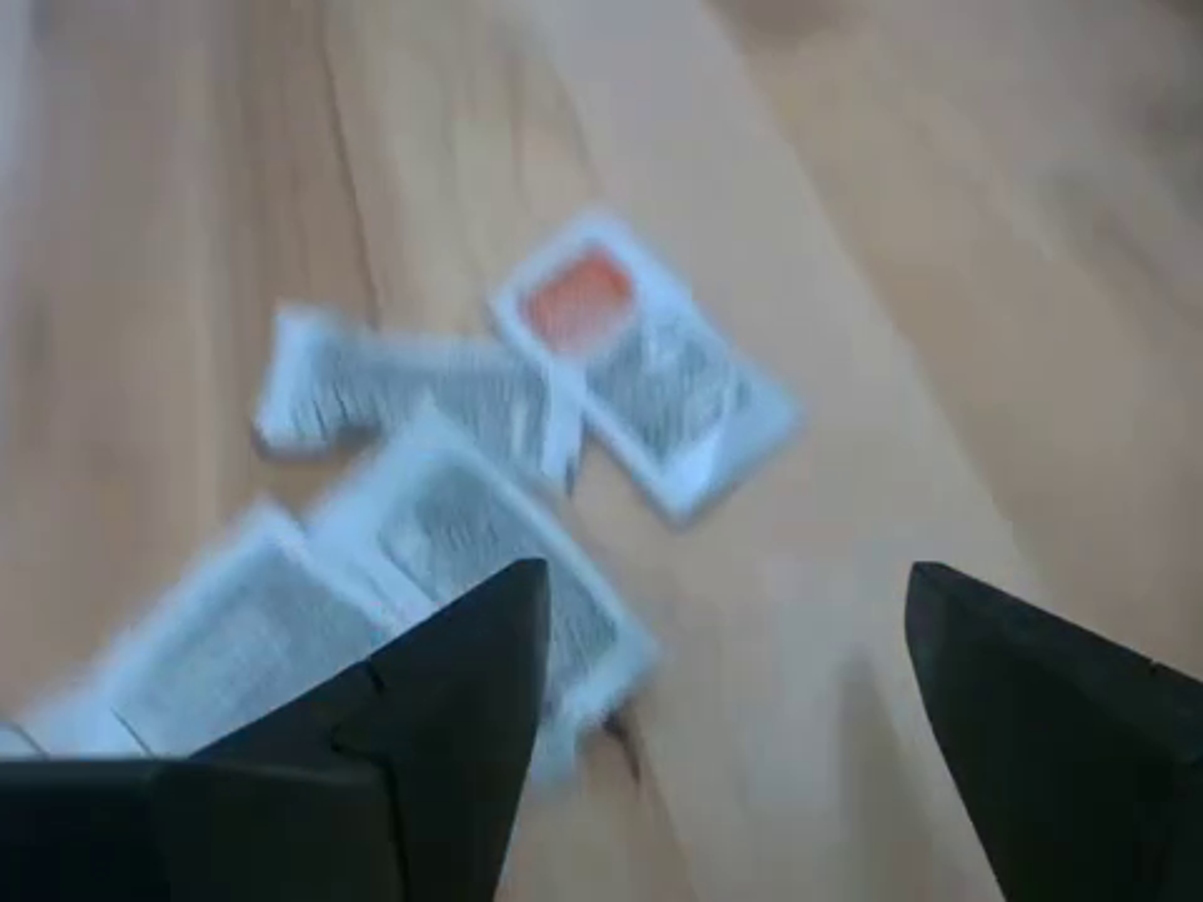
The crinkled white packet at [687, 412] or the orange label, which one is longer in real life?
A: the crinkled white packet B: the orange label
A
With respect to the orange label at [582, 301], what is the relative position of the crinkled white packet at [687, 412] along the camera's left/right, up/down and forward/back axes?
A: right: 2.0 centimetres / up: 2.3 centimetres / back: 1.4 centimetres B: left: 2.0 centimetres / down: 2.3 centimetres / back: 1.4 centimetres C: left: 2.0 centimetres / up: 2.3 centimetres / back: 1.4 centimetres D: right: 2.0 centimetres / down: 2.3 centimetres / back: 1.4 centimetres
D
